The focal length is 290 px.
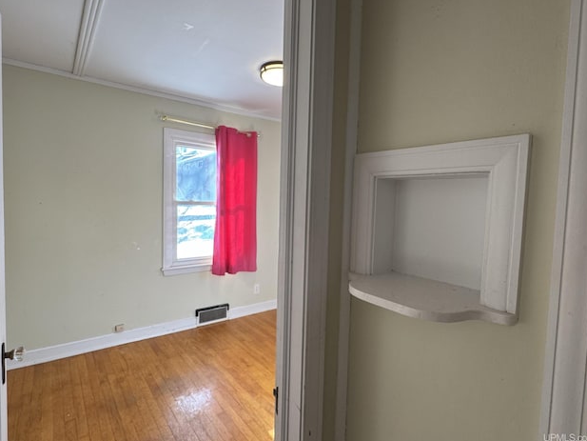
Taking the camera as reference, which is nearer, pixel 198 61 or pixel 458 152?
pixel 458 152

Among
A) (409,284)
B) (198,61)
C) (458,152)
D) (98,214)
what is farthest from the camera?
(98,214)

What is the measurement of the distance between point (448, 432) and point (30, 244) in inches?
124

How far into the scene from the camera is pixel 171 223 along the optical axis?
3198 mm

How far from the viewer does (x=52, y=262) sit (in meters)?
2.58

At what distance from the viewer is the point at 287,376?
856 mm

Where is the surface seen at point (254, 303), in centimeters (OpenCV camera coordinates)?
(-51, 110, 390)

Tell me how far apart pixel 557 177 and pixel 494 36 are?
32 centimetres

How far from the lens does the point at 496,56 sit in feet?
1.97

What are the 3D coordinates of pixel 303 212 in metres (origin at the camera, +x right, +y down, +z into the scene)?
(0.03, -0.02, 0.79)

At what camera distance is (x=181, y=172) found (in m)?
3.23

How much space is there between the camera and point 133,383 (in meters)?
2.35

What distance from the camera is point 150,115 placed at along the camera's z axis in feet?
9.73

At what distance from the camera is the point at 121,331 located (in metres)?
2.93

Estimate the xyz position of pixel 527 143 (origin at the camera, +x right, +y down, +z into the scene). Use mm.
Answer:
(444, -146, 555)

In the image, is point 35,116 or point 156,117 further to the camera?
point 156,117

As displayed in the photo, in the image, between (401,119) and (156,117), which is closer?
(401,119)

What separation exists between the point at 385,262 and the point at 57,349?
3153 mm

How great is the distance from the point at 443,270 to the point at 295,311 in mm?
409

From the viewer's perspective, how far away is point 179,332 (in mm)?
3255

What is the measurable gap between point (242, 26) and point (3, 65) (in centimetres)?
200

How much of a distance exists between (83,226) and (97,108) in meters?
1.09

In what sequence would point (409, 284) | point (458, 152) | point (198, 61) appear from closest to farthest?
1. point (458, 152)
2. point (409, 284)
3. point (198, 61)
